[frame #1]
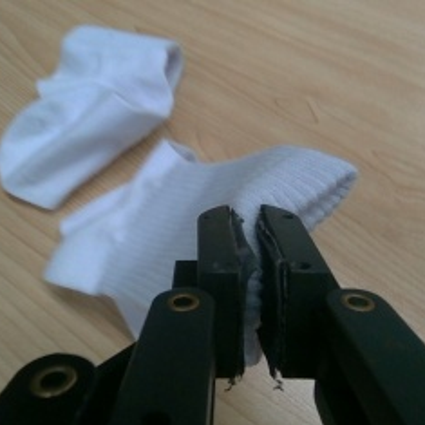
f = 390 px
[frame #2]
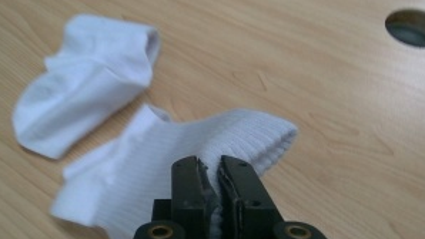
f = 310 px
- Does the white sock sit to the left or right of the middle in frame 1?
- left
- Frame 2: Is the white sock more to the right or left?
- left
